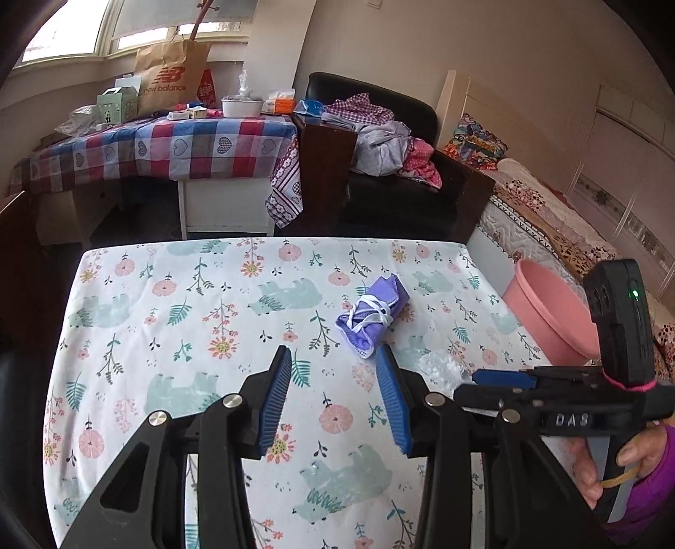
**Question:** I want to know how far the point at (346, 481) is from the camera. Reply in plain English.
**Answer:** In this image, the depth of the point at (346, 481) is roughly 5.0 in.

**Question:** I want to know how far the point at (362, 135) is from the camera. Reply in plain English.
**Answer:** In this image, the depth of the point at (362, 135) is roughly 41.1 in.

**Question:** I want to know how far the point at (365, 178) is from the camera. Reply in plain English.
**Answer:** In this image, the depth of the point at (365, 178) is roughly 36.7 in.

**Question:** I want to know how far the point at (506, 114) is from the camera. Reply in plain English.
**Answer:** In this image, the depth of the point at (506, 114) is roughly 50.2 in.

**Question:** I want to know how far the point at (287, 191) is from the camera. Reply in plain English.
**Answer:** In this image, the depth of the point at (287, 191) is roughly 32.4 in.

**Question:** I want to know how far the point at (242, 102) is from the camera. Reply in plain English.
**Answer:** In this image, the depth of the point at (242, 102) is roughly 29.7 in.

